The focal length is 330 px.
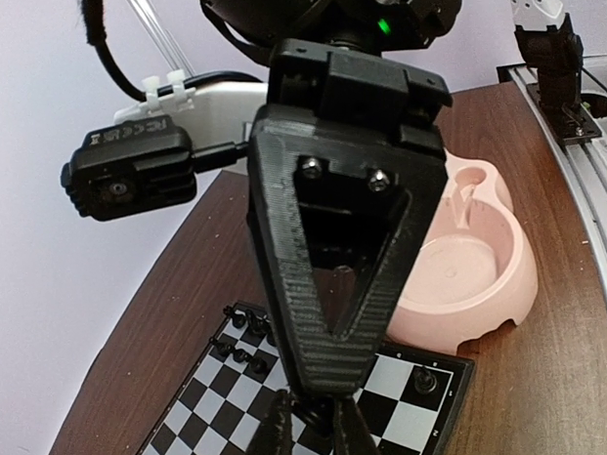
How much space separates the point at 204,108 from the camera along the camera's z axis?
0.407 feet

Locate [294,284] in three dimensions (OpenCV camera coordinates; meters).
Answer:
(-0.002, 0.015, 0.087)

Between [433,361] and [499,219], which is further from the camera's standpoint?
[499,219]

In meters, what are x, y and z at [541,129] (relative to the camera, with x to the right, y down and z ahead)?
(0.337, -0.142, 0.371)

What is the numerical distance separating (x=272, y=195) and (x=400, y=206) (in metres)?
0.041

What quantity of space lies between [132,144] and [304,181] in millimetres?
67

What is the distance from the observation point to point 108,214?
0.126 m

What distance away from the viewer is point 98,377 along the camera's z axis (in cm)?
43.9

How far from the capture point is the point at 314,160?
3.85 inches

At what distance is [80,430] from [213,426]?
0.302 metres

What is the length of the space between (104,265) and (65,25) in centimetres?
53.5

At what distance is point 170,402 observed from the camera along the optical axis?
0.315 meters

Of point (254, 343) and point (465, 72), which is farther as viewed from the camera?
point (465, 72)

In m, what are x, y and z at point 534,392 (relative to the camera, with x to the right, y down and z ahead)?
(0.169, 0.121, 0.178)

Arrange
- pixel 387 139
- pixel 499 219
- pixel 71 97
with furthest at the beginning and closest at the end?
pixel 71 97, pixel 499 219, pixel 387 139

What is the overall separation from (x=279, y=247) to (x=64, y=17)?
811 mm

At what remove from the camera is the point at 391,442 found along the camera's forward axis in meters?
0.195

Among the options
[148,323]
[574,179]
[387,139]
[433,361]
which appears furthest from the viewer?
[148,323]

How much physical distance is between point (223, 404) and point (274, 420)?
256 mm

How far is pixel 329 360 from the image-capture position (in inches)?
3.21

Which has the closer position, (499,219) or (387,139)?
(387,139)

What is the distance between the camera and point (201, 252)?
0.560 m

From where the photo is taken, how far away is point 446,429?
18.3cm
